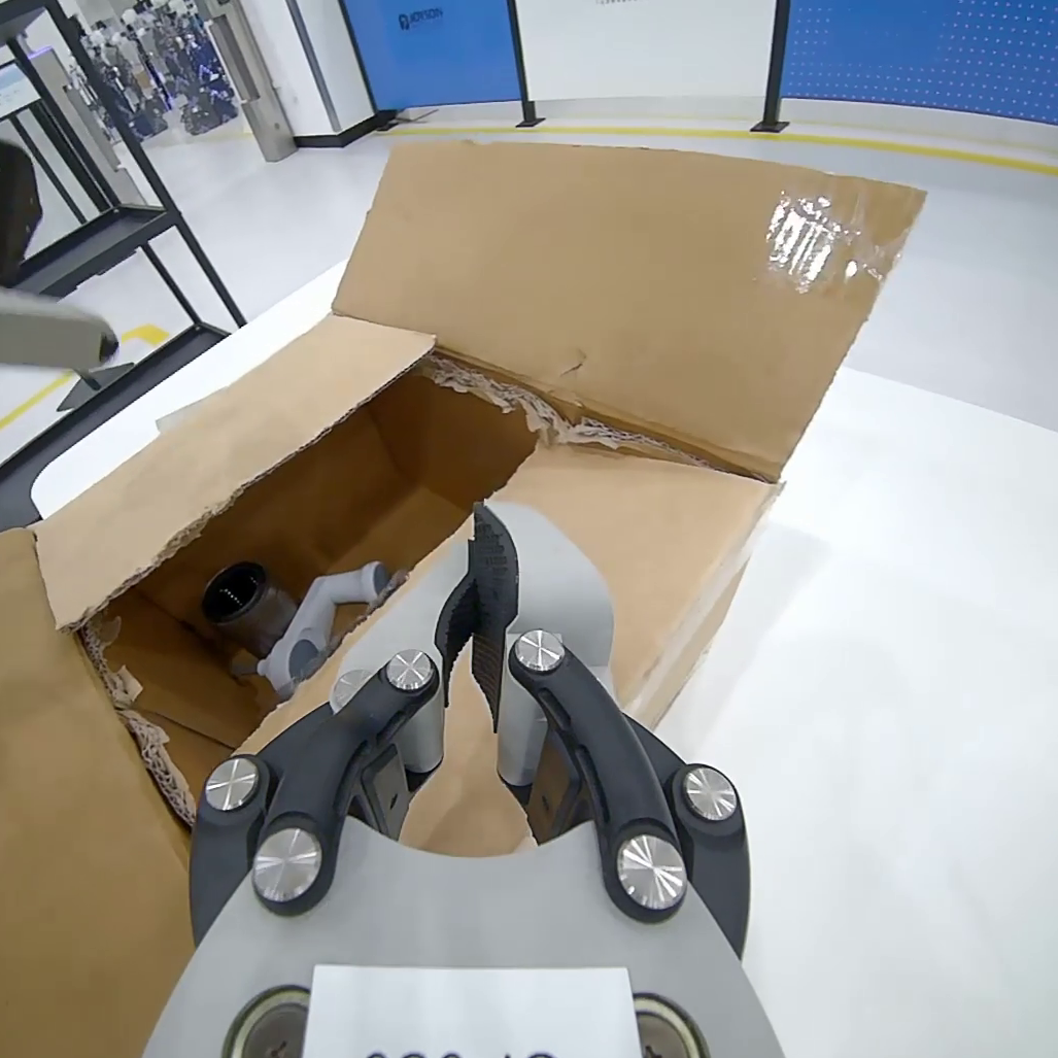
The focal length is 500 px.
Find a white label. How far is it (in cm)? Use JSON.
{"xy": [377, 1025], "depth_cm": 4.8}
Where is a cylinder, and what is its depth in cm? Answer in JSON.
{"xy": [249, 610], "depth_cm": 31.7}
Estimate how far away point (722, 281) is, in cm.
20.5
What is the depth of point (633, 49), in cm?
224.0
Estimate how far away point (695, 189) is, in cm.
20.9
